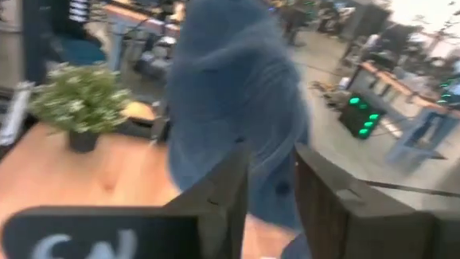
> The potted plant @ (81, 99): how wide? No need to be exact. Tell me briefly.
That'd be about 0.18 m.
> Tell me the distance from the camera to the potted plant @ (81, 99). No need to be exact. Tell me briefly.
I'd say 0.54 m.
